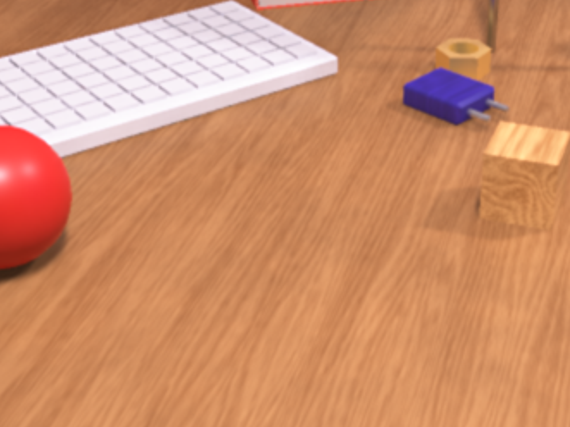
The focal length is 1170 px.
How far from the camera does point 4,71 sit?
0.76m

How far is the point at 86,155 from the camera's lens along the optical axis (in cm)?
70.0

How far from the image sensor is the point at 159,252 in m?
0.61

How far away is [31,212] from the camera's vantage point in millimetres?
566

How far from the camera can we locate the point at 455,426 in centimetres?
48.5

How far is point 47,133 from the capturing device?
2.278 ft

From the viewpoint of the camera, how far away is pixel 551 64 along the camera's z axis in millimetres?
798

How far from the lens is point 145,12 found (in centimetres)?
89.3

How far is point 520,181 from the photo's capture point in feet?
1.99
